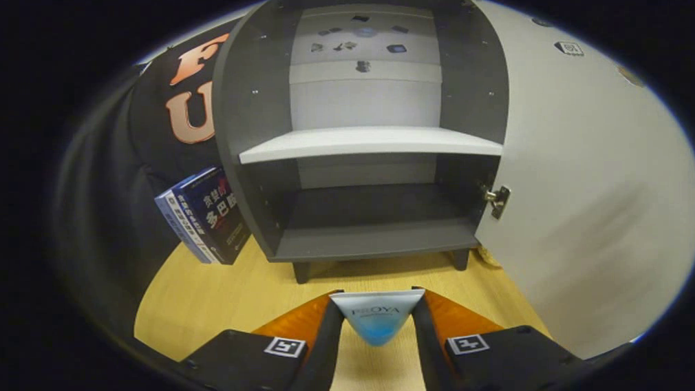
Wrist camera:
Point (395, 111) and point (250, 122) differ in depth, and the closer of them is point (250, 122).
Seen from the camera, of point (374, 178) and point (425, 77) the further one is point (374, 178).
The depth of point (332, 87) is 50 centimetres.
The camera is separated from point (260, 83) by 33 centimetres.
